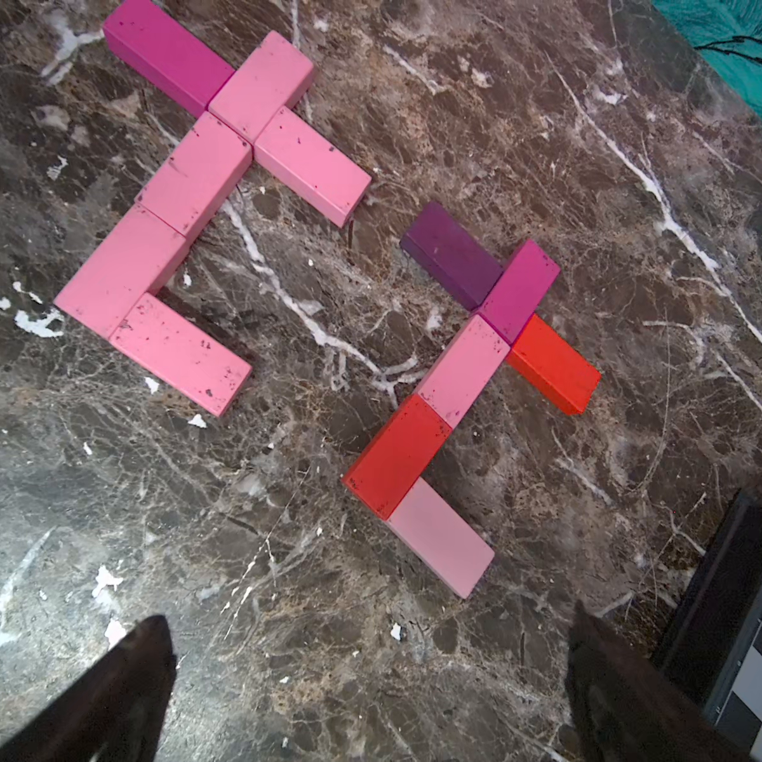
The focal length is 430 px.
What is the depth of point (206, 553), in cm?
21.5
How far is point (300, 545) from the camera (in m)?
0.227
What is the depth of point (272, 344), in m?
0.236
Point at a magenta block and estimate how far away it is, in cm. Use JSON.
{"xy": [150, 40], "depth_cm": 22.2}
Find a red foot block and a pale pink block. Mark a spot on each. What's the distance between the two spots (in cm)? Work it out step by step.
Red foot block: pixel (383, 474), depth ≈ 23.0 cm
Pale pink block: pixel (425, 522), depth ≈ 23.2 cm
Offset in the image plane ≈ 3.4 cm
Depth offset = 23.2 - 23.0 = 0.2 cm
Straight-line distance = sqrt(offset in the image plane^2 + depth offset^2) = sqrt(3.4^2 + 0.2^2) = 3.4 cm
